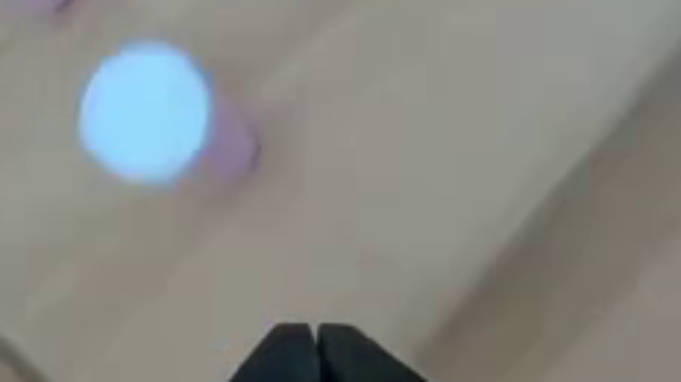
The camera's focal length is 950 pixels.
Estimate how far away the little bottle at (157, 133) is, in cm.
19.4
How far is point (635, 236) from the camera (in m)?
0.27
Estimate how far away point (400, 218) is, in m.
0.24
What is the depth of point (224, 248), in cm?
24.8
